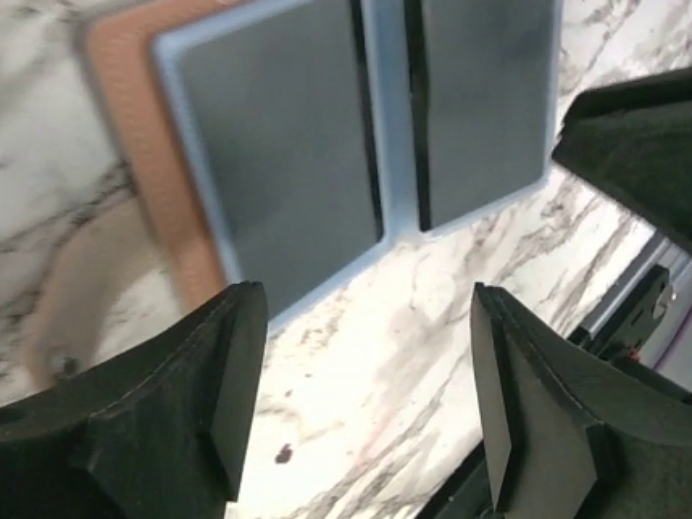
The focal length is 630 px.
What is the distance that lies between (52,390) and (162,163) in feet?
0.239

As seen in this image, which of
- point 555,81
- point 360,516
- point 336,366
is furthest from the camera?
point 360,516

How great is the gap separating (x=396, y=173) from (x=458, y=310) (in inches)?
4.15

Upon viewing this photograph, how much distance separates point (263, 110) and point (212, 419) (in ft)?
0.253

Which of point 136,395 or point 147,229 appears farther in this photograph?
point 147,229

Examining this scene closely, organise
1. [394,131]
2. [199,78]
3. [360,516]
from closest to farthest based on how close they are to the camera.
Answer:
[199,78] → [394,131] → [360,516]

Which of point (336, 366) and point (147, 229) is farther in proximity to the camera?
point (336, 366)

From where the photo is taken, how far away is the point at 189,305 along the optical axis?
0.174 m

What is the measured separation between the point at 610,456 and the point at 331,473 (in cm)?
22.8

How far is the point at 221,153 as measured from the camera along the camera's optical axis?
153mm

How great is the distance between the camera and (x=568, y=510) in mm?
71

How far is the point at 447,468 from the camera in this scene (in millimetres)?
353

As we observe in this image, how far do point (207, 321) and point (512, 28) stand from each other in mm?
129

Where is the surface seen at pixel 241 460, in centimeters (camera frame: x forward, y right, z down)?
(13.2, -2.1, 4.0)

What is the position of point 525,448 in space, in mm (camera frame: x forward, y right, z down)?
(96, 27, 29)

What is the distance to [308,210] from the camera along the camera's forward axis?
0.179m

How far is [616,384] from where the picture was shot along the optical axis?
8.5cm

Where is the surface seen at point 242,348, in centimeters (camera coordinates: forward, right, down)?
(12.9, -2.0, 1.8)

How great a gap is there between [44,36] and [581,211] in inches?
10.69

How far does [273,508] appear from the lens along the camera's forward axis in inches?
10.04

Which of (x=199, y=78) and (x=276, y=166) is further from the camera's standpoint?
(x=276, y=166)

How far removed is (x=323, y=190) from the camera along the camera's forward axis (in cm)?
17.9

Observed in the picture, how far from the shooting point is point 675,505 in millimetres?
48
